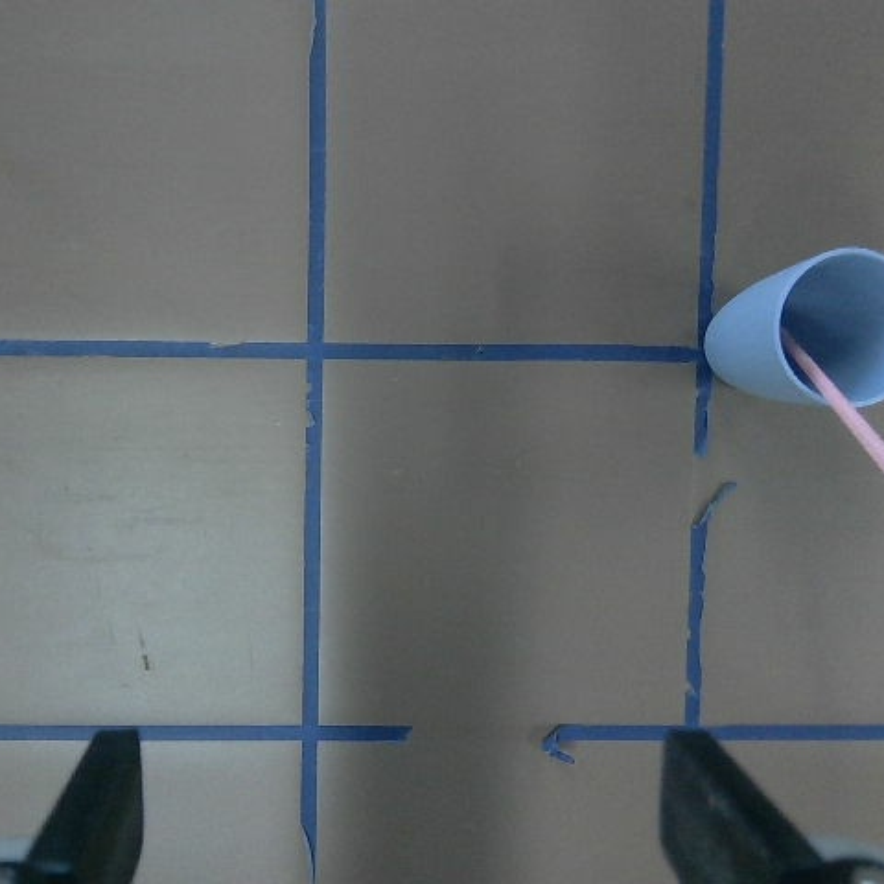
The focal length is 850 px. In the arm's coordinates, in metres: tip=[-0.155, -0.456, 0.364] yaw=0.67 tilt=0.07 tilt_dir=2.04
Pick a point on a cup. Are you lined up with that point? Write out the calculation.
Cup: pixel (842, 302)
Spot straight below the gripper: (342, 514)
Gap right in the image: about 0.273 m
Gap up in the image: about 0.121 m
Image right, in the arm's axes = (cos(yaw), sin(yaw)) = (cos(0.67), sin(0.67)) = (0.784, 0.621)
Image up, in the arm's axes = (-sin(yaw), cos(yaw)) = (-0.621, 0.784)
Move = gap right * image right + gap up * image up = 0.273 * (0.784, 0.621) + 0.121 * (-0.621, 0.784) = (0.139, 0.264) m
Target = tip + move = (-0.155, -0.456) + (0.139, 0.264) = (-0.016, -0.192) m
Length of the move = sqrt(0.139^2 + 0.264^2) = 0.298 m
Lined up (within 0.02 m)? 0.298 >= 0.02, so no
